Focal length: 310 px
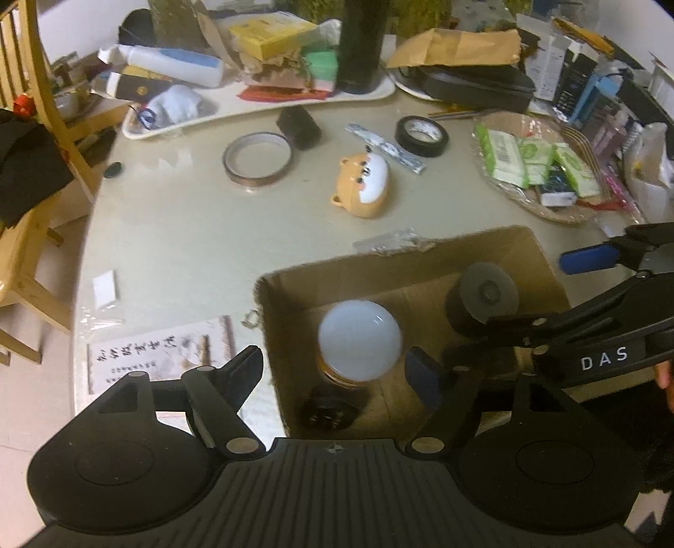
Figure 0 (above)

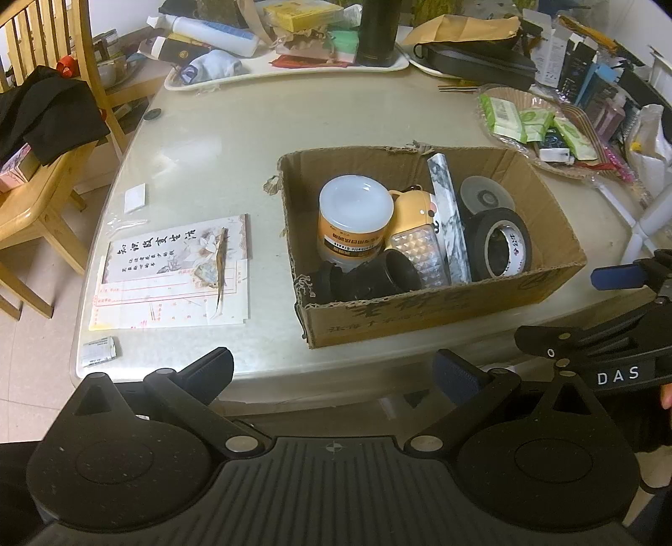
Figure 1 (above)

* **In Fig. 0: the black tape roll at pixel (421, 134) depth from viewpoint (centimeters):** 39
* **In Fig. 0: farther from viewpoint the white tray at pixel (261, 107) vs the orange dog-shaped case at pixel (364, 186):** white tray
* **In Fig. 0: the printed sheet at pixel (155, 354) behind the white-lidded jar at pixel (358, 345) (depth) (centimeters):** 5
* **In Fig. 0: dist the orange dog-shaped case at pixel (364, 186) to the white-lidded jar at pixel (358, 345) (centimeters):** 16
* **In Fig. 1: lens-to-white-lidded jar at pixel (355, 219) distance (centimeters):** 21
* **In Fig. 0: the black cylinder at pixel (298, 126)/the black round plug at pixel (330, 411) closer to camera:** black round plug
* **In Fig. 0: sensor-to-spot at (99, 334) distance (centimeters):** 24
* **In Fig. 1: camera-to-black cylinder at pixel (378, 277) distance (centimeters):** 19
